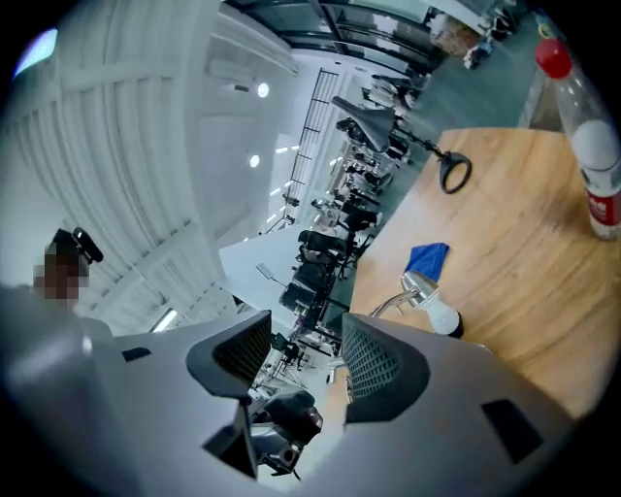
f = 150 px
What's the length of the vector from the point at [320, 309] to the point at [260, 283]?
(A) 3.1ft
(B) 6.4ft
B
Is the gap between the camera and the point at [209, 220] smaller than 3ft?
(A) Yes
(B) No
B
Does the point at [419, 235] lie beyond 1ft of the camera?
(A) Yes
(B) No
A
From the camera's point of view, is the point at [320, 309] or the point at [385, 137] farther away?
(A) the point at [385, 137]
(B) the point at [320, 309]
B
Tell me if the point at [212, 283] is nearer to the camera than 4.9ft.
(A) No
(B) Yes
A
